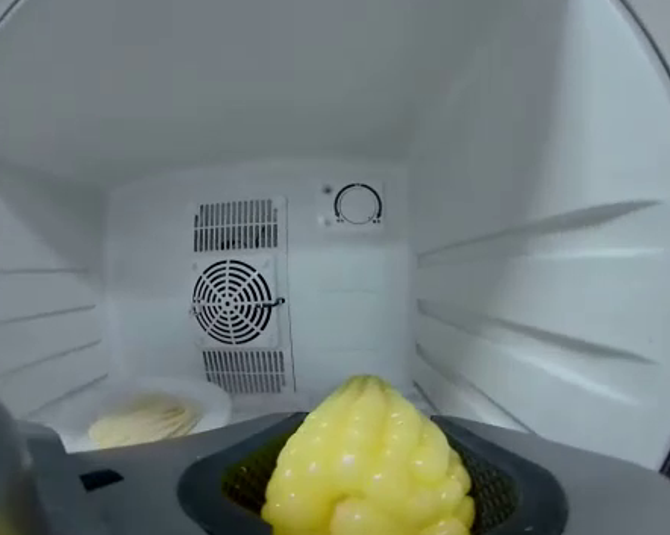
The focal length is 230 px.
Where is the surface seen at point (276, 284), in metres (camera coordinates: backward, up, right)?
(-0.209, -0.014, -0.053)

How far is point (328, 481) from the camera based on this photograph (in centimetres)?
5.8

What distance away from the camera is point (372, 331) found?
20.5 cm

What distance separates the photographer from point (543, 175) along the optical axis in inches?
2.47

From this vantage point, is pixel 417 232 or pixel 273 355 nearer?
pixel 417 232

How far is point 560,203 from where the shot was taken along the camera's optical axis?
0.06 metres

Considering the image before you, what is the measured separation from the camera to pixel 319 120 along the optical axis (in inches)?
6.22

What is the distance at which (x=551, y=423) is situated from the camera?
48 mm

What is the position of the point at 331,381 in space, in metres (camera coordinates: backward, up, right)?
(-0.206, -0.110, -0.006)

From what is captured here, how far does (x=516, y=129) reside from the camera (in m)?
0.07

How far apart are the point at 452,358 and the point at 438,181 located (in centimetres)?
12.0

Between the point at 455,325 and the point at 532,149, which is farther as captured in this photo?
the point at 455,325

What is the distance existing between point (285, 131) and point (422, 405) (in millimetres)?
246

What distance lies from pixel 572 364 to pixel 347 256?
18.0 centimetres

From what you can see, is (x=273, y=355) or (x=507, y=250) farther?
(x=273, y=355)

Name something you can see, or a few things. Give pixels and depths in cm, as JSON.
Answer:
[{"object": "yellow corn", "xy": [367, 494], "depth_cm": 5.1}, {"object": "white fridge", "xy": [335, 106], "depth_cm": 14.3}]

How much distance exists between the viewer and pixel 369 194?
0.691ft

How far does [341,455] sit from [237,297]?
168mm
